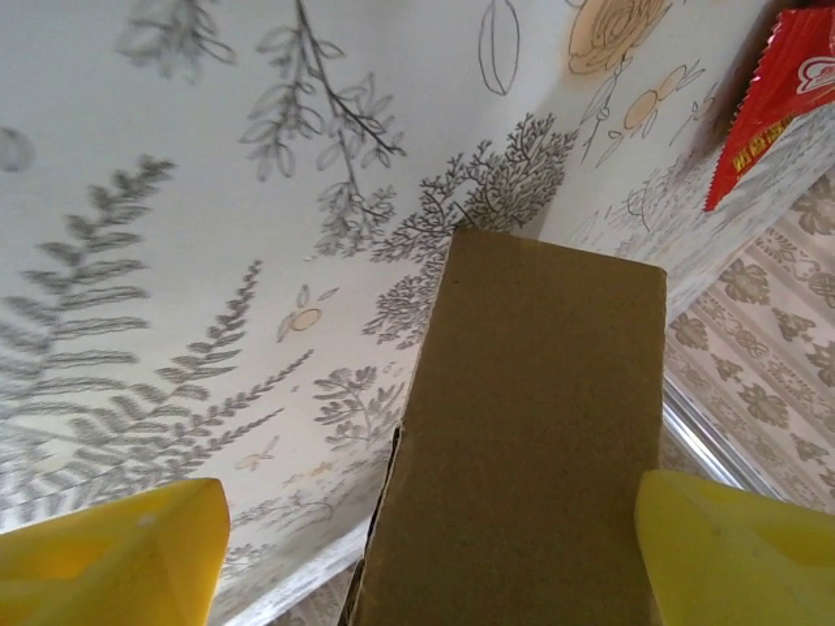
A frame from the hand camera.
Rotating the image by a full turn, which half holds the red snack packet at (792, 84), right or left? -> right
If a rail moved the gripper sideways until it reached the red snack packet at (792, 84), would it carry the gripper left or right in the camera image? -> right
